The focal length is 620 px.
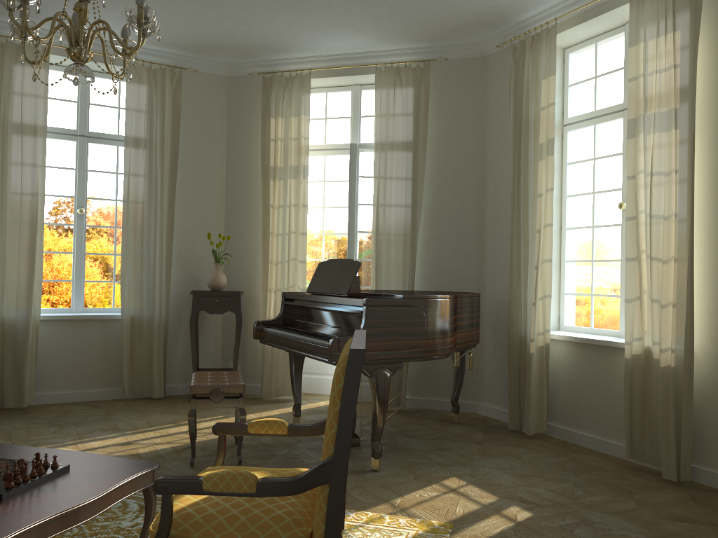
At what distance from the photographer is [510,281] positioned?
5377 mm

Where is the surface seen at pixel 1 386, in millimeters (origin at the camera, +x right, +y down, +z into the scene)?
(-3303, 1086, 5749)

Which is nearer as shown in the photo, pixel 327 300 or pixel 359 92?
pixel 327 300

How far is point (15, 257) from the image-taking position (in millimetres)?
5759

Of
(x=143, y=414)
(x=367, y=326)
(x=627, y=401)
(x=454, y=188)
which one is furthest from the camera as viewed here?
(x=454, y=188)

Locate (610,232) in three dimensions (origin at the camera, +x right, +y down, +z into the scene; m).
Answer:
(2.08, -0.30, 5.14)

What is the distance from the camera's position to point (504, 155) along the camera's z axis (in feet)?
19.1

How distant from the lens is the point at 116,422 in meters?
5.36

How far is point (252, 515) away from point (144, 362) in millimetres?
4804

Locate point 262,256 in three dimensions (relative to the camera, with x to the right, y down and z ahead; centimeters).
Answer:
(-101, -13, 653)

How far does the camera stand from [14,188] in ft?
18.9

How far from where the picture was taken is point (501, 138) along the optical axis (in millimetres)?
5864

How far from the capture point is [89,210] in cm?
651

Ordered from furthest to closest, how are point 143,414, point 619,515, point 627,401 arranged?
point 143,414, point 627,401, point 619,515

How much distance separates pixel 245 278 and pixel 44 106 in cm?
255

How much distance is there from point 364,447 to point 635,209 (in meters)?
2.63

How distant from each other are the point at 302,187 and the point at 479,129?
1.90 m

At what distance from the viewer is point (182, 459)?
4.33 meters

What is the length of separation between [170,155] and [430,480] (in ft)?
14.1

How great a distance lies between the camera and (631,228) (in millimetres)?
4382

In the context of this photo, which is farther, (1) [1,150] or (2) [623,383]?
(1) [1,150]

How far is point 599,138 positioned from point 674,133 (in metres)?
1.14

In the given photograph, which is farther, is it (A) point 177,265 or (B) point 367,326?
(A) point 177,265
